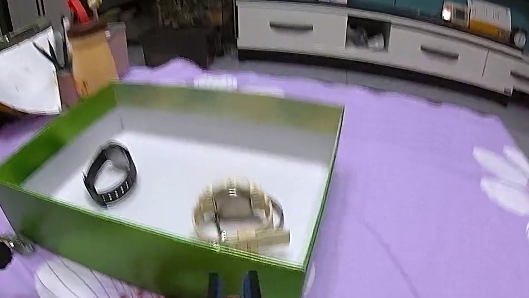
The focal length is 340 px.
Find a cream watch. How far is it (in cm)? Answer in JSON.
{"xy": [235, 198], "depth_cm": 28.0}
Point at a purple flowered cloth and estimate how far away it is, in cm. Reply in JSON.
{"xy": [445, 266], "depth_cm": 24.8}
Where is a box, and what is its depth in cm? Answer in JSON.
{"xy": [189, 138], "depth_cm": 39.7}
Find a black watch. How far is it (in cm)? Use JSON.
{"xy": [111, 153], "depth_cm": 35.0}
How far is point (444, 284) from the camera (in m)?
0.235
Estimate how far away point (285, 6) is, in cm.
160.2
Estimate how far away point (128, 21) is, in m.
3.097
